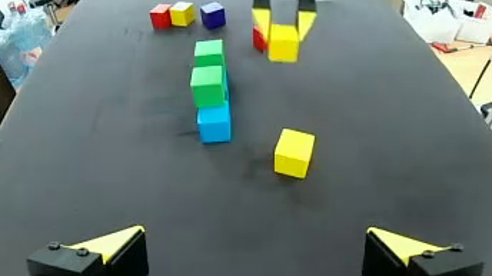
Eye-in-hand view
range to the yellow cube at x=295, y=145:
27.0 cm
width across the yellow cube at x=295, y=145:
3.3 cm
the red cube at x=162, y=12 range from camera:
45.9 cm
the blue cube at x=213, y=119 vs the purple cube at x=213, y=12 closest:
the blue cube
